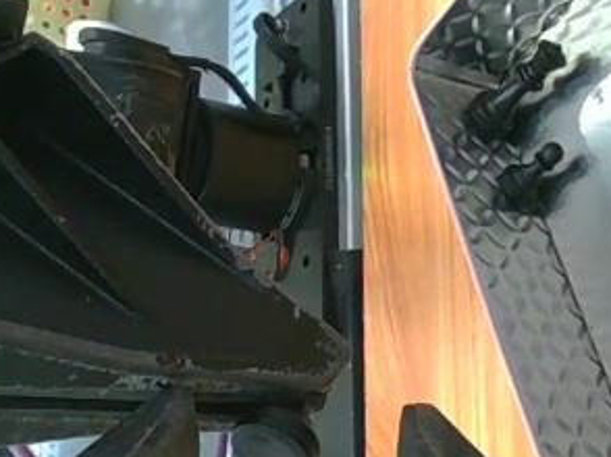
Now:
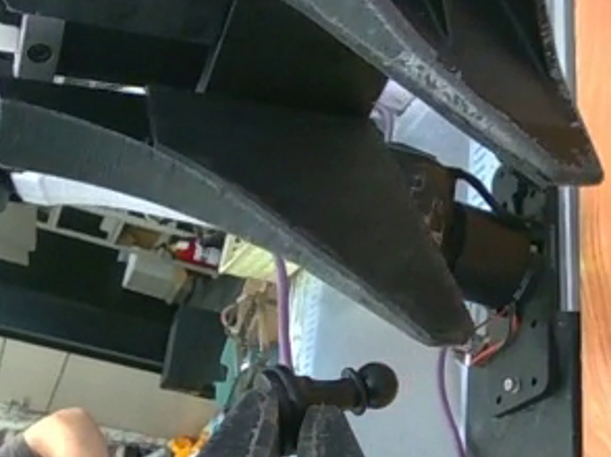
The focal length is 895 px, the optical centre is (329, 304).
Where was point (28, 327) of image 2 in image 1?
out of view
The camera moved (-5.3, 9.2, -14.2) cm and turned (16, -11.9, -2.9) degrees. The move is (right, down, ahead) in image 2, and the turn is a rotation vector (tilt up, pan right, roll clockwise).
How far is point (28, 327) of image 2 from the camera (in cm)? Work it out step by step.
Match in image 1: out of view, so can't triangulate
Depth by eye ≈ 420.9 cm
